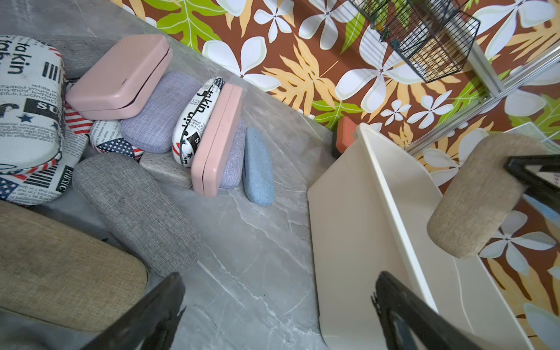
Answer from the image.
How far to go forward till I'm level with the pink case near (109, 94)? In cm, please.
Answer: 16.4 cm
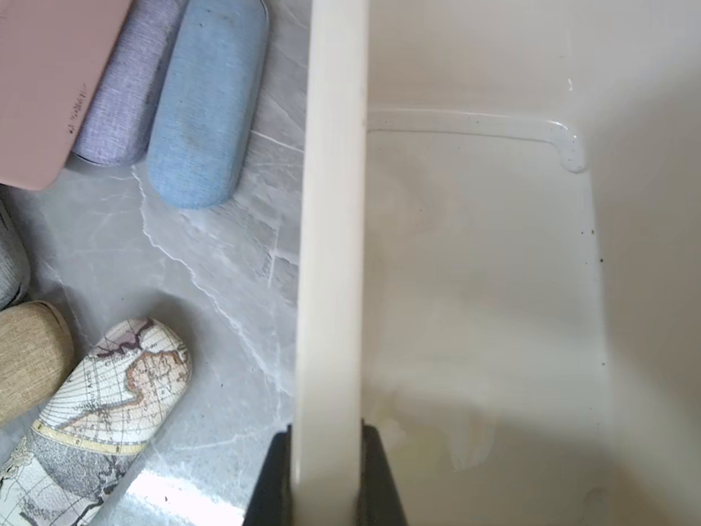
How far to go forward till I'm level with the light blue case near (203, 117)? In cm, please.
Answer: 20.5 cm
